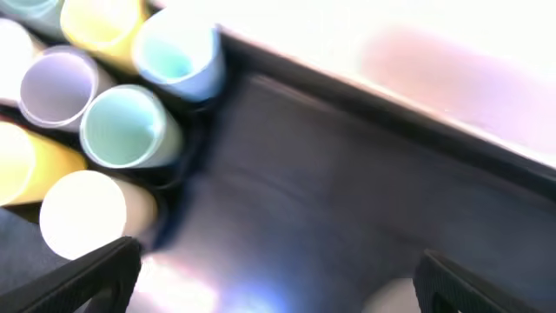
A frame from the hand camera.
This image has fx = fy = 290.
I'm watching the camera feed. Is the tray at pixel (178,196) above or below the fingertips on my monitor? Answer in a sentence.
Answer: In the shot, the tray at pixel (178,196) is above the fingertips.
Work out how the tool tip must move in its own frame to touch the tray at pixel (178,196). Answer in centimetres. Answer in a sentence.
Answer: The TCP reaches the tray at pixel (178,196) after a tool-frame translation of 11.8 cm to the left, 11.8 cm down and 20.0 cm forward.
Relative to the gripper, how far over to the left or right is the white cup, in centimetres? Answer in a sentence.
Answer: The arm's lateral step to align the jaws with the white cup is 17.3 cm to the left.
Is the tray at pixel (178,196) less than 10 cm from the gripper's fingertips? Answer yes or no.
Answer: No
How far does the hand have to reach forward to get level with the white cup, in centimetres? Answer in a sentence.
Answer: The fingertips would draw level with the white cup after a forward move of 12.4 cm.
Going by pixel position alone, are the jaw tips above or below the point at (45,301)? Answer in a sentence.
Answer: The jaw tips appear above the point at (45,301) in the picture.
